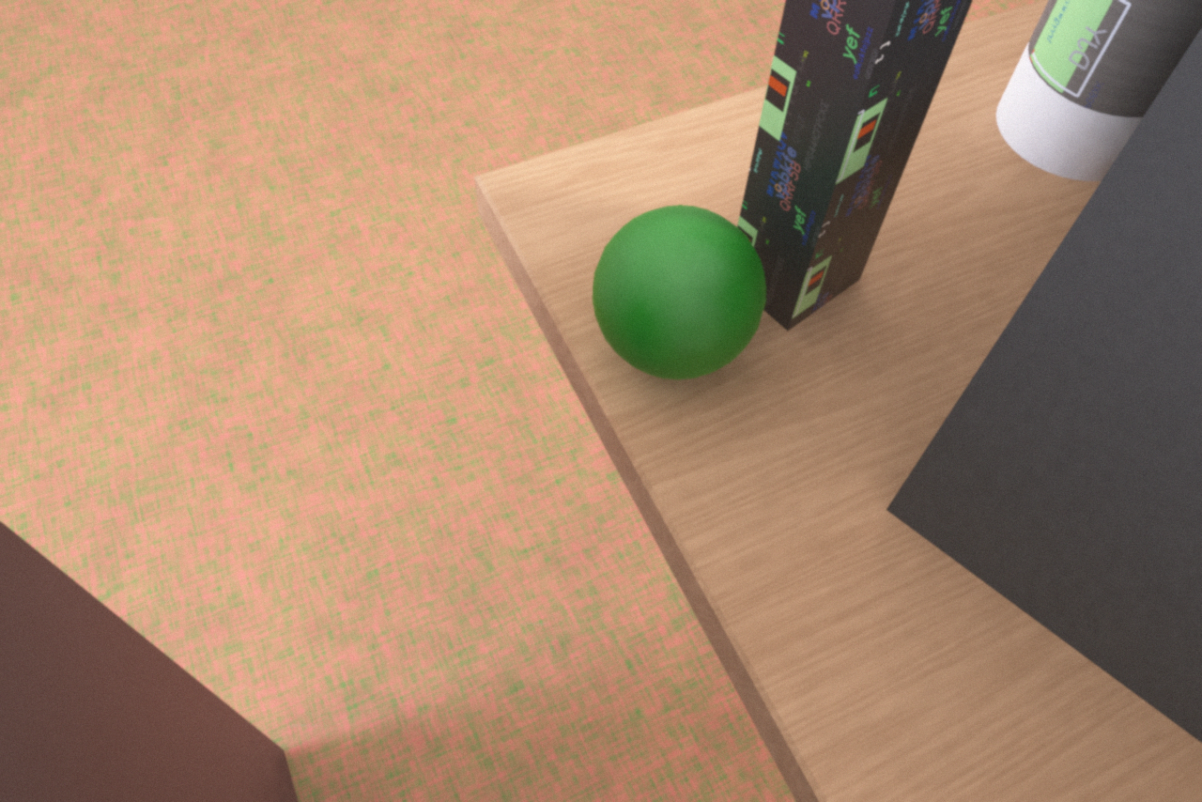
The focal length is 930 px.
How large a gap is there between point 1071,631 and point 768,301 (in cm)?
17.3

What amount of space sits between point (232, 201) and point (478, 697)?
873 mm

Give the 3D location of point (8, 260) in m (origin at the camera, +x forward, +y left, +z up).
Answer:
(1.378, 0.875, 0.208)

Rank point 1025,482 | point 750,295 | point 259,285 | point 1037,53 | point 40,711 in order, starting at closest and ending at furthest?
point 1025,482
point 750,295
point 1037,53
point 40,711
point 259,285

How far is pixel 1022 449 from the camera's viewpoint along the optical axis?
0.946 feet

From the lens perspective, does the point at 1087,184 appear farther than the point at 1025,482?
Yes

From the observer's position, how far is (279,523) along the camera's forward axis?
1165mm

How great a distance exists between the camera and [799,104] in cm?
32.4

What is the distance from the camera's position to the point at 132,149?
1.50 meters

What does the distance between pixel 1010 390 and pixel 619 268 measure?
14.4 centimetres

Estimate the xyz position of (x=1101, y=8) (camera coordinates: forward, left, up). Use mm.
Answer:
(397, -214, 167)

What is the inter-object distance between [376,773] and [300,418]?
0.47 m

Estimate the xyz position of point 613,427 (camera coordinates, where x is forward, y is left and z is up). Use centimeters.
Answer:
(38.1, -0.5, -1.1)

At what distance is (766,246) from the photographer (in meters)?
0.38

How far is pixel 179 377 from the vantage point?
4.186 feet

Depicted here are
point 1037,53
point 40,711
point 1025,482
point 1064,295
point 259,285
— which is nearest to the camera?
point 1064,295

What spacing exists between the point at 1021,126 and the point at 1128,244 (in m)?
0.27

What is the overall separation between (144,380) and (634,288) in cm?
112.5

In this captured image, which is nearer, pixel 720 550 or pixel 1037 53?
pixel 720 550

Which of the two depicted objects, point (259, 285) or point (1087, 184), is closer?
point (1087, 184)

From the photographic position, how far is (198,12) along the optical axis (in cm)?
169.4

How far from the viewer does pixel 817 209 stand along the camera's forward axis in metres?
0.35

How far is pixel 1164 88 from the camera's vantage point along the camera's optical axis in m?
0.19
